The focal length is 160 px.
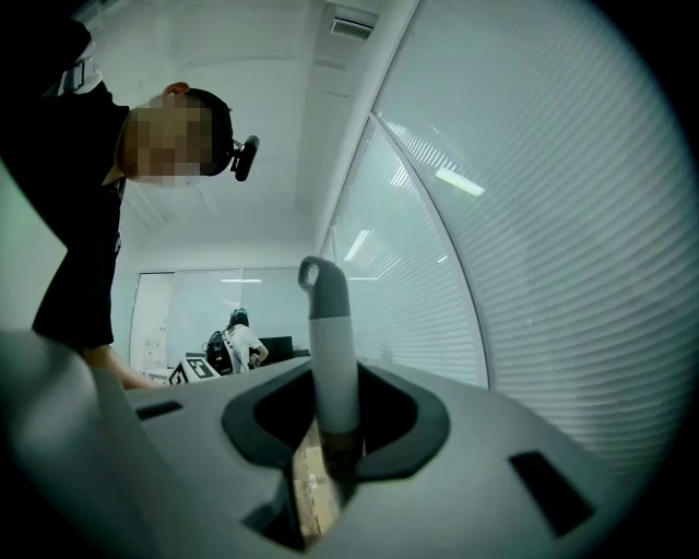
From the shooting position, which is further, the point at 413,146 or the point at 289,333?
the point at 289,333

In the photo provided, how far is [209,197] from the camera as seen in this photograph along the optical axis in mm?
2195

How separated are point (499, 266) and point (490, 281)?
4.2cm

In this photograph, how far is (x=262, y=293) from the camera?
2346 millimetres

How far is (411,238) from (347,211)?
32.12 inches

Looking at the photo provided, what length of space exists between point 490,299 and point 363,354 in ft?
2.921

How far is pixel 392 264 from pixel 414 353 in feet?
1.297

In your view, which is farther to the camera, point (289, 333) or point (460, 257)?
point (289, 333)

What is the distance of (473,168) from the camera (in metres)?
0.339

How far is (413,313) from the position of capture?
0.617 m

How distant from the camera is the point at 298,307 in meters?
2.415

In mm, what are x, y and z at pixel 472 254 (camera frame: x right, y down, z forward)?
(337, -64, 384)

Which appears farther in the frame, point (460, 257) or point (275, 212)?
point (275, 212)

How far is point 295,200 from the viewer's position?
276.5cm

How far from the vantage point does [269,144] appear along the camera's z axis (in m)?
1.776

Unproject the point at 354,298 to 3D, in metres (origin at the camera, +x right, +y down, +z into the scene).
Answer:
(0.047, 0.147, 1.188)

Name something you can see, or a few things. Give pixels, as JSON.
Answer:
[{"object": "long handle", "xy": [330, 351]}]

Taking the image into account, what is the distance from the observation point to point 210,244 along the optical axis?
2.354 meters
